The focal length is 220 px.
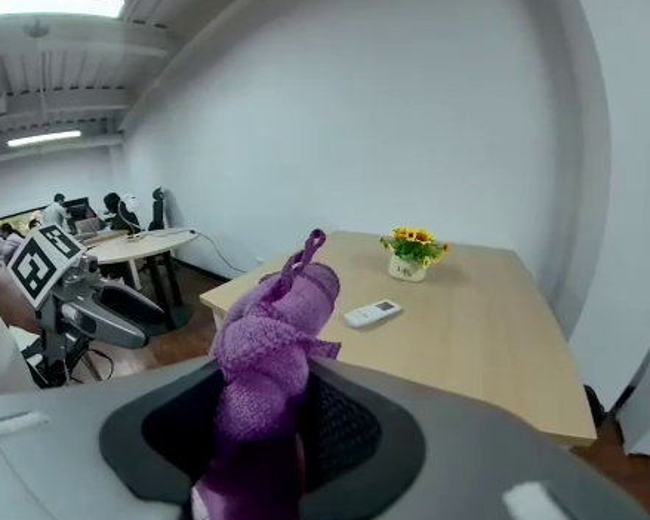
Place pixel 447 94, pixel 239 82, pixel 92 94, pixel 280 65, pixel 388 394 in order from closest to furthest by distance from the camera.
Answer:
pixel 388 394, pixel 447 94, pixel 280 65, pixel 239 82, pixel 92 94

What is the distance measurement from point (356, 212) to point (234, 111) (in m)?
1.260

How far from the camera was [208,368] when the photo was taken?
7.8 centimetres

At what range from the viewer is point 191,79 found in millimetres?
1543

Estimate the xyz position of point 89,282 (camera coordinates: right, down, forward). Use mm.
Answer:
(-287, 32, 181)

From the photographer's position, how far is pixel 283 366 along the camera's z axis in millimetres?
86

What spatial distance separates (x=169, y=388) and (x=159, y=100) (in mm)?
3318

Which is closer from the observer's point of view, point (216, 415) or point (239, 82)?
point (216, 415)

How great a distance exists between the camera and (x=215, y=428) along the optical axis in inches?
2.89

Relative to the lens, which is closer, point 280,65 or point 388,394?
point 388,394

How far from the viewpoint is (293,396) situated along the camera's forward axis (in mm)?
84

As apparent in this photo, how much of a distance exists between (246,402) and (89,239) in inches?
109.38

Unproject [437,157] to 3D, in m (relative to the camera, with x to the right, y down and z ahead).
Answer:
(0.563, -0.482, 1.019)

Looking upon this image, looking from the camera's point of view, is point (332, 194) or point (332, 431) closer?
point (332, 431)

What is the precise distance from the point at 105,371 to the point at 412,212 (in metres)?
2.199

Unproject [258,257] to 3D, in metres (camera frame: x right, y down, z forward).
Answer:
(-0.560, -0.023, 1.831)

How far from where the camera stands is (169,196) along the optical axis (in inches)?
91.17

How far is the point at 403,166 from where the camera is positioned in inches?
43.57

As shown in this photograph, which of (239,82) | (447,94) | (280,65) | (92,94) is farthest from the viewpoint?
(92,94)

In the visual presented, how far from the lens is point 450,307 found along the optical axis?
1.865ft

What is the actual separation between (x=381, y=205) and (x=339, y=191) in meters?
0.258

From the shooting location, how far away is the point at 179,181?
2.116 metres

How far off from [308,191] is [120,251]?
1.379m
